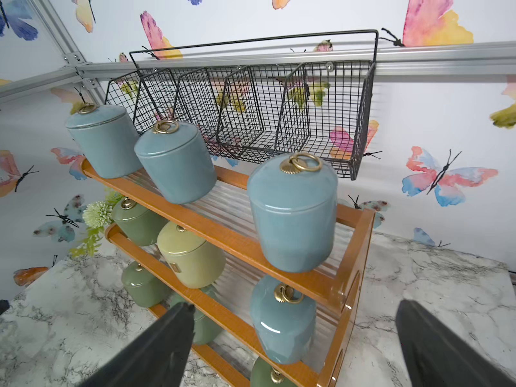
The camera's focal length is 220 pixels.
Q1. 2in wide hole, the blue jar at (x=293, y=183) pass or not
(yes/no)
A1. no

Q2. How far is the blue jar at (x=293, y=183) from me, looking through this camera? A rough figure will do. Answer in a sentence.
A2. From where the picture was taken, the blue jar at (x=293, y=183) is about 16cm away.

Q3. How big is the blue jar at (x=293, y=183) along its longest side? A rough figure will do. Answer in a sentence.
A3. End to end, the blue jar at (x=293, y=183) spans about 9cm.

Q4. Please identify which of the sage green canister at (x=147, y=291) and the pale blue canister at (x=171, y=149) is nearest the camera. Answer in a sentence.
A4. Of the pale blue canister at (x=171, y=149) and the sage green canister at (x=147, y=291), the one nearer the lens is the pale blue canister.

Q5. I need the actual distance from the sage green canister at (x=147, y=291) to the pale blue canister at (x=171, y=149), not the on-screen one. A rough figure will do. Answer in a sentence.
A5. Measured point to point, the sage green canister at (x=147, y=291) and the pale blue canister at (x=171, y=149) are 35cm apart.

